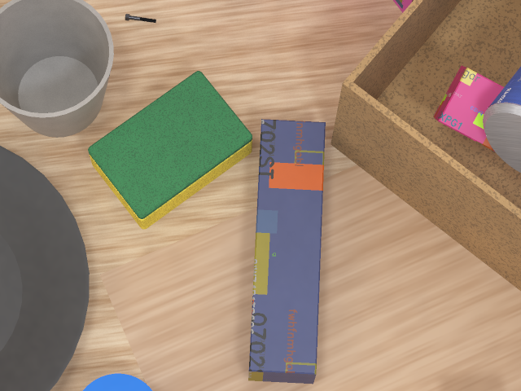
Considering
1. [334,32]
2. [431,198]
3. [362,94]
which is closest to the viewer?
[362,94]

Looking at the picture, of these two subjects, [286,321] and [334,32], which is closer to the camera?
[286,321]

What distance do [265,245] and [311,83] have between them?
0.459 feet

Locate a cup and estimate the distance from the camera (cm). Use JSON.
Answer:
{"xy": [54, 63], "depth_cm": 106.1}

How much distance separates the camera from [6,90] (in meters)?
1.02

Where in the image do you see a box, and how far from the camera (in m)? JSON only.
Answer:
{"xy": [287, 252], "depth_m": 0.988}

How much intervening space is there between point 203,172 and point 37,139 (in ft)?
0.41

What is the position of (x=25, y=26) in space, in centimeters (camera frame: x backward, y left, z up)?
(-102.0, 16.1, 11.6)

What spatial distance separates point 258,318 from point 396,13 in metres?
0.26

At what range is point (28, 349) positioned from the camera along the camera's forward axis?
3.268 ft

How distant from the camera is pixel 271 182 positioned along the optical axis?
1.00 meters

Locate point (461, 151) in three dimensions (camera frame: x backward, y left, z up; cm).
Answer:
(-104.8, -14.2, 3.1)

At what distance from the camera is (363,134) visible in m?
0.99

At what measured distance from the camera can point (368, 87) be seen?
1.00 m

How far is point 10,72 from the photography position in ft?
3.40

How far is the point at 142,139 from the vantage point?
101.5cm

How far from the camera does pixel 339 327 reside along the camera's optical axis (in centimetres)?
101.3

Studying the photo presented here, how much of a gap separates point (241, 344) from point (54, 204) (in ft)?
0.52

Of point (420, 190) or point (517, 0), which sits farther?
point (517, 0)
